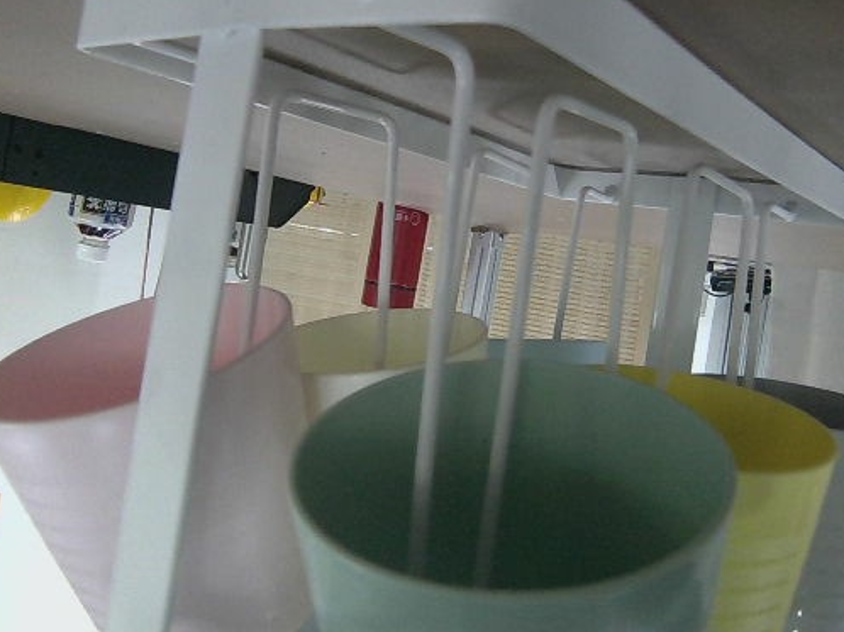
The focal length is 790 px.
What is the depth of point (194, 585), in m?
0.177
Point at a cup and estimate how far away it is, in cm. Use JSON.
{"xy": [619, 480], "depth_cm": 17.7}
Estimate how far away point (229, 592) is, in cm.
18.4
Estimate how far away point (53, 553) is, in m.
0.185
